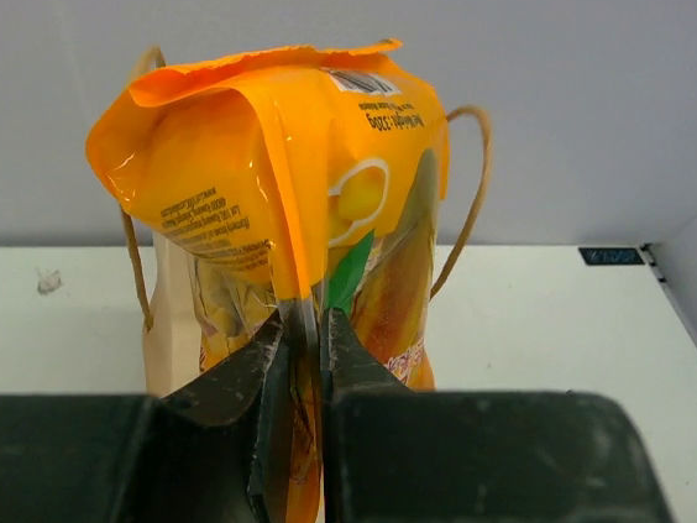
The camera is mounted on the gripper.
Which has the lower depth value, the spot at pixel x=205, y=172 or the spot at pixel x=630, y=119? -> The spot at pixel x=205, y=172.
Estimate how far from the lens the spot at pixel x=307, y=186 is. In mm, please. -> 120 millimetres.
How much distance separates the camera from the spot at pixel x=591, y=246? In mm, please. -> 760 millimetres.
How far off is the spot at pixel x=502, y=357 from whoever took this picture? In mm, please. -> 605 millimetres.
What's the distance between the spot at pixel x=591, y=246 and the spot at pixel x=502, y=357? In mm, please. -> 280 millimetres.
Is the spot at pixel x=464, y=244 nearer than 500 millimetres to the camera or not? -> No.
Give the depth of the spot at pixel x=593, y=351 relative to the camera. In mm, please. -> 642 millimetres.
